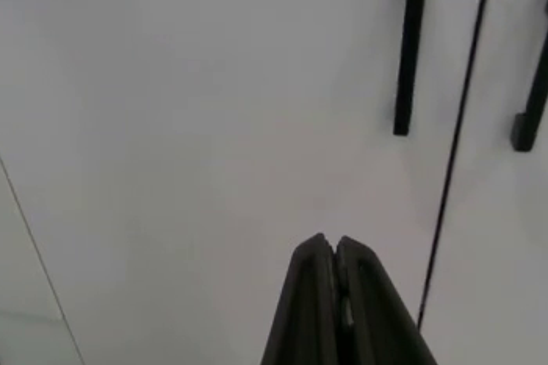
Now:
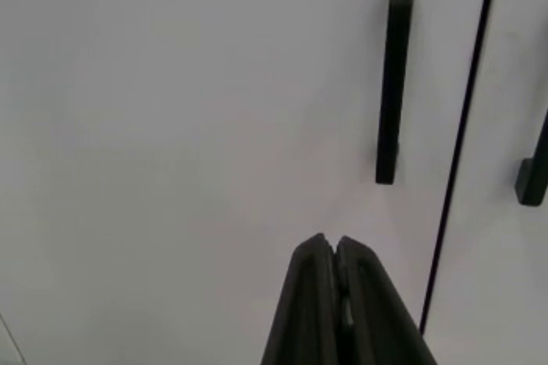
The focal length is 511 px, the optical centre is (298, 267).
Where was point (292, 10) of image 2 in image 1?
out of view
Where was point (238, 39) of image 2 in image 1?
[279, 12]
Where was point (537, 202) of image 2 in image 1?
[529, 149]
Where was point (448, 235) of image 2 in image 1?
[454, 182]
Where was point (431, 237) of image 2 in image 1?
[439, 184]
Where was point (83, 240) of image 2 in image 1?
[130, 196]
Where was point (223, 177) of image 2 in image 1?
[259, 135]
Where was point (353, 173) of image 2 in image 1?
[371, 127]
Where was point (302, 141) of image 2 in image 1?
[330, 101]
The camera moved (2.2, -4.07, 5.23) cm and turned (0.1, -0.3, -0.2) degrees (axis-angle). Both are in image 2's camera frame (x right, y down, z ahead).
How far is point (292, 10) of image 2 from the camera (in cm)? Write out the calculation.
In image 1: out of view, so can't triangulate
Depth ≈ 25.4 cm
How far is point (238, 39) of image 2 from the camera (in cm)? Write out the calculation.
In image 1: (279, 12)
Lens distortion: small
With the camera's turn undone = (279, 12) rotated by (-0.1, 0.3, 0.2) degrees = (283, 13)
Disparity in x = 283 - 238 = 45 px
Pixels from centre = 283 - 298 = -15 px
Depth = (focal length × move right - pixels from centre × move ahead) / disparity = (511 × 2.2 - (-15) × 5.23) / 45 = (1124.2 - (-78.45)) / 45 = 1202.65 / 45 = 26.7 cm
